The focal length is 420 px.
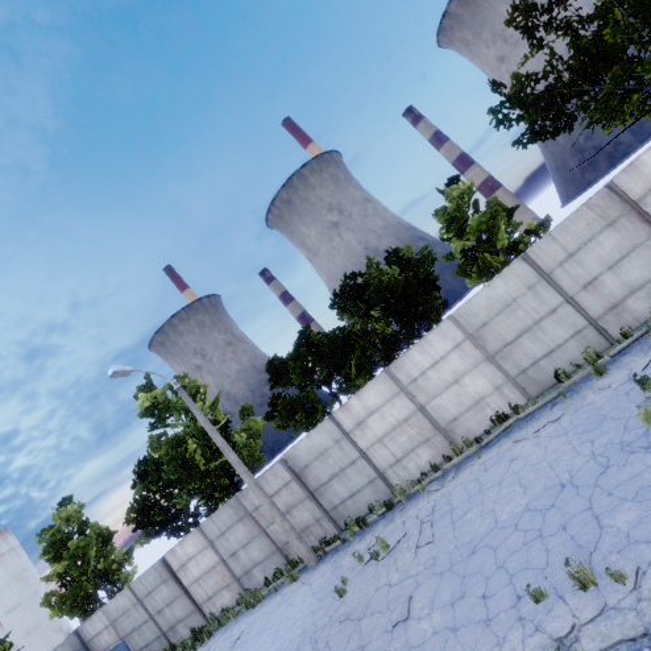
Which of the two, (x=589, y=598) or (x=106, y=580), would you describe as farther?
(x=106, y=580)

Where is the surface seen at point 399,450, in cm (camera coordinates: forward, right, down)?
(1582, 263, 453)

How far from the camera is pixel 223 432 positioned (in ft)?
75.2

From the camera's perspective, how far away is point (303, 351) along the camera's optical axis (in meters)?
19.6

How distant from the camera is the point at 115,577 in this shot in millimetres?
24604

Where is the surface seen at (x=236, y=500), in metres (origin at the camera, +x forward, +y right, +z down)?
(18.32, -3.93, 7.57)

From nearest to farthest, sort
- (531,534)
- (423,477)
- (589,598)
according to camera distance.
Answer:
(589,598)
(531,534)
(423,477)

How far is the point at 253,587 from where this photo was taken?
734 inches

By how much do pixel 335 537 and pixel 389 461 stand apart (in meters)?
3.53

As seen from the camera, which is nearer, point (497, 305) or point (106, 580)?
point (497, 305)

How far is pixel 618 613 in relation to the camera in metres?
6.01

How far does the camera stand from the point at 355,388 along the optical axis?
65.5 ft

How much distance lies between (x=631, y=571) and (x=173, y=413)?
19.2 meters

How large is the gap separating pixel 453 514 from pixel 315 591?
225 inches

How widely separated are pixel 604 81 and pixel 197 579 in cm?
2834

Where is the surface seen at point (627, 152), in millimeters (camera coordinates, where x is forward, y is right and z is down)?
(71463, 48544, -28117)

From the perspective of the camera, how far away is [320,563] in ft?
51.8

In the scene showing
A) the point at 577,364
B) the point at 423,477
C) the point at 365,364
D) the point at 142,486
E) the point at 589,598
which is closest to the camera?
the point at 589,598

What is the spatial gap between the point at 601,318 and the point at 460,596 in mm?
9160

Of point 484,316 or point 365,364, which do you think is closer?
point 484,316

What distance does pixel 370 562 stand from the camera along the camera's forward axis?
12848 mm

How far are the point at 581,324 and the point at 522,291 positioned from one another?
75.6 inches

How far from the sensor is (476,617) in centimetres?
781
